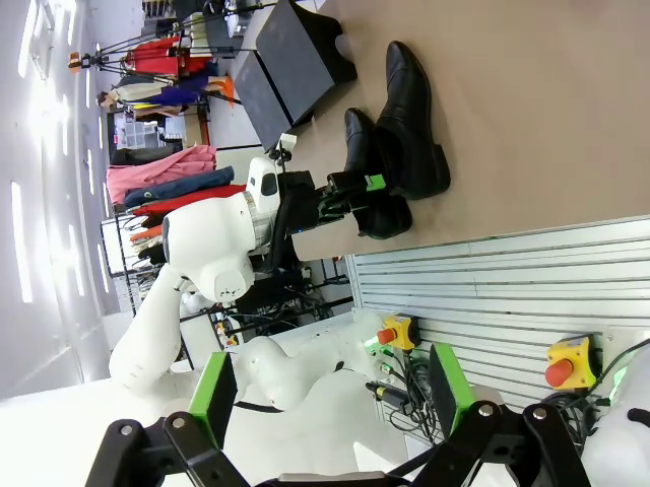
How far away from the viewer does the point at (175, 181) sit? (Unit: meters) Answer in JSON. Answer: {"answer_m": 2.017}
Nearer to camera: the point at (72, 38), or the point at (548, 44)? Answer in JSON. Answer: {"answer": "point at (548, 44)"}
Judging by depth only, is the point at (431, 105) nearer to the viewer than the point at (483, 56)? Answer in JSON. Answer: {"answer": false}
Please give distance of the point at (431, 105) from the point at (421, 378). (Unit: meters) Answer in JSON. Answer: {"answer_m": 0.690}
